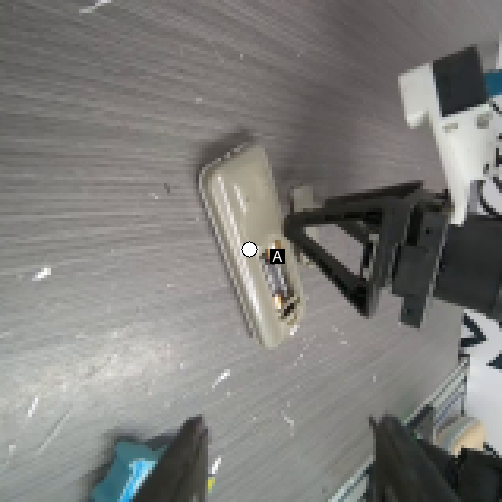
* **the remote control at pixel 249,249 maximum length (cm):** 12.7
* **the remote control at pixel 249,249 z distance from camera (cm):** 23.3
